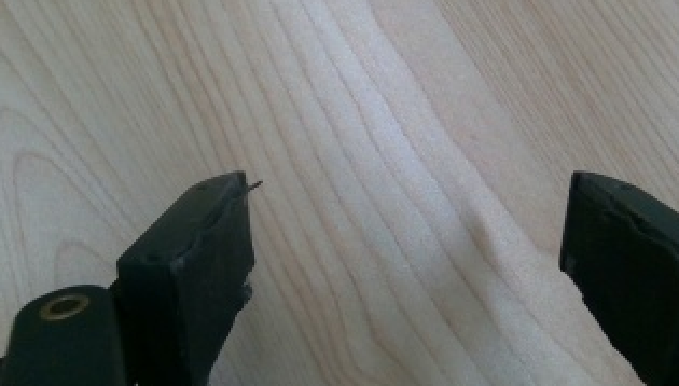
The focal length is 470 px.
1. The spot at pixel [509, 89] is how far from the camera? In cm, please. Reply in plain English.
The camera is separated from the spot at pixel [509, 89] by 14.2 cm.
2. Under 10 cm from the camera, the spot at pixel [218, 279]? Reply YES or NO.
YES
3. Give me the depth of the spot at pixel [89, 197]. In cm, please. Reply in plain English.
From where the picture was taken, the spot at pixel [89, 197] is about 13.7 cm away.
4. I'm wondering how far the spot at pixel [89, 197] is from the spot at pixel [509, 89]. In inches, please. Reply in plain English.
Measured point to point, the spot at pixel [509, 89] and the spot at pixel [89, 197] are 5.0 in apart.
